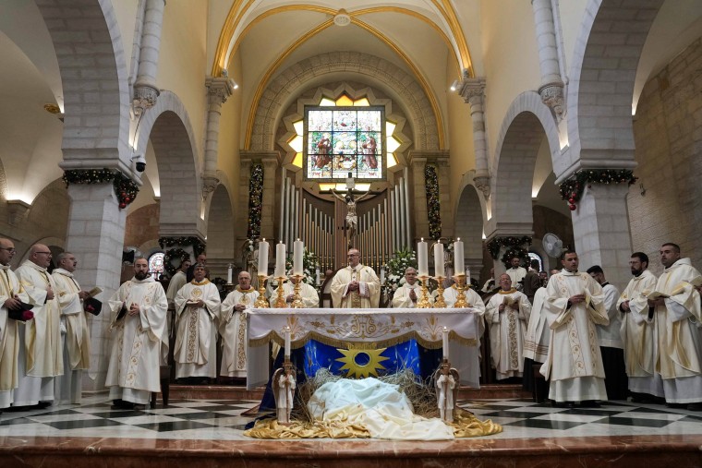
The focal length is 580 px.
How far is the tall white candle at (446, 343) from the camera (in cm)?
446.9
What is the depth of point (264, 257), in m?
5.031
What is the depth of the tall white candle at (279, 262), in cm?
514.1
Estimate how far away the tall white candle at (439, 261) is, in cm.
514.8
